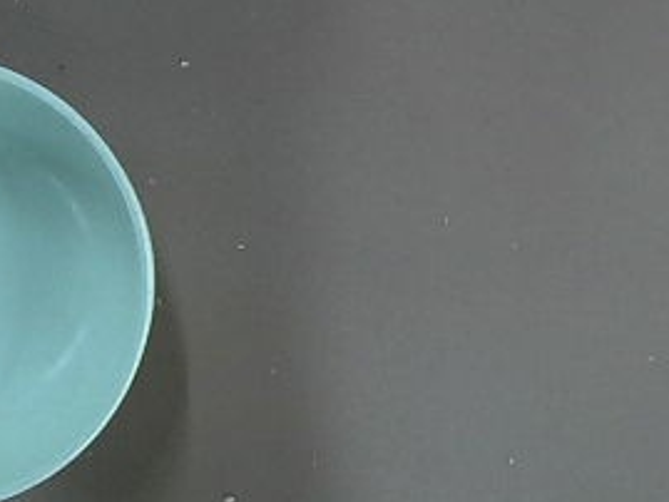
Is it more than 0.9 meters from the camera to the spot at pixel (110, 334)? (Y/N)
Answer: N
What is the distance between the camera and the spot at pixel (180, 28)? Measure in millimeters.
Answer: 388 millimeters
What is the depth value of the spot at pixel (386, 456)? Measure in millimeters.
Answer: 390 millimeters
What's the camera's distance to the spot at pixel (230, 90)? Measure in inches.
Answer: 15.3 inches
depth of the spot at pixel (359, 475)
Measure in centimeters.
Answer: 39.2 centimeters
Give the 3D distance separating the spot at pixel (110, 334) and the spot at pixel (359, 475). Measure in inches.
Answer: 3.8 inches
